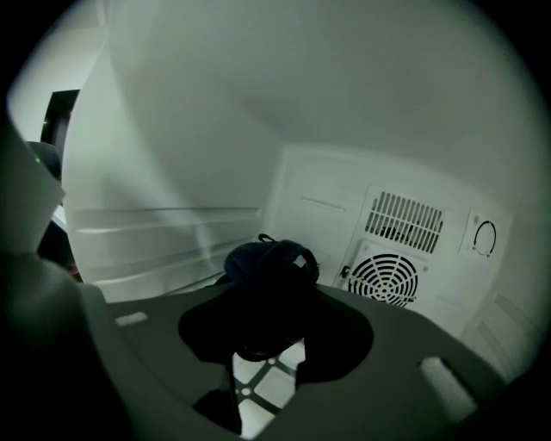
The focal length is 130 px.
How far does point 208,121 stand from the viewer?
8.2cm

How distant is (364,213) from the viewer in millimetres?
126

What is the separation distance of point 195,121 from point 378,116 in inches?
5.24

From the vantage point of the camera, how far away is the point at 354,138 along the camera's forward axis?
0.347 ft

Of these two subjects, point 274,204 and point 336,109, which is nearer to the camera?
point 336,109

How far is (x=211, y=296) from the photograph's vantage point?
0.214 ft

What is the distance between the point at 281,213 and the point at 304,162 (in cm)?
7.2

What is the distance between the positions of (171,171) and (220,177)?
4.4 centimetres

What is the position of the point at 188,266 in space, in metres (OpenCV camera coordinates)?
(-0.087, 0.047, 0.106)

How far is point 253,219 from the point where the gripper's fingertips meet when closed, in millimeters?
86

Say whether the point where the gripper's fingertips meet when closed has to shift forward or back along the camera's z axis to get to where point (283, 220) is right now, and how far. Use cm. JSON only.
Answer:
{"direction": "forward", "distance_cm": 6.9}

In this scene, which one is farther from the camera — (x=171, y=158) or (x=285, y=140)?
(x=285, y=140)

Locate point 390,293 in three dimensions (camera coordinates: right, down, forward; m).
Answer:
(0.124, 0.084, 0.105)

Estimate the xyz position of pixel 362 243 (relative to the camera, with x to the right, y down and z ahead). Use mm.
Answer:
(92, 28, 127)

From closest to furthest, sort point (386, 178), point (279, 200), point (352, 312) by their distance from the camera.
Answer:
point (352, 312) < point (386, 178) < point (279, 200)

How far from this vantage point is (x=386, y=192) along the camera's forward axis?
11.3 cm

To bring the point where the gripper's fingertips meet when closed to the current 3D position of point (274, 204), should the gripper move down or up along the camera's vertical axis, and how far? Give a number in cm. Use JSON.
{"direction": "up", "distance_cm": 7.1}

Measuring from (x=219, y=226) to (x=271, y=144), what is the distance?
116 mm

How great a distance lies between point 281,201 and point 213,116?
0.12 m

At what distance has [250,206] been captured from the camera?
6.25 inches

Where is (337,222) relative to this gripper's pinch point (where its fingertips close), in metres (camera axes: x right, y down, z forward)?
(0.075, -0.047, 0.035)

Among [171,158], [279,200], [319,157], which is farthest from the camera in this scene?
[279,200]

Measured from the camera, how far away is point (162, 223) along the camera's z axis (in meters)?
0.08

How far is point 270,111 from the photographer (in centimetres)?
9.6

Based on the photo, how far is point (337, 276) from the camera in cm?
14.3

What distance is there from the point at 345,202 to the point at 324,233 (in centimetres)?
4.4

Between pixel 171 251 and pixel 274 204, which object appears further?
pixel 274 204
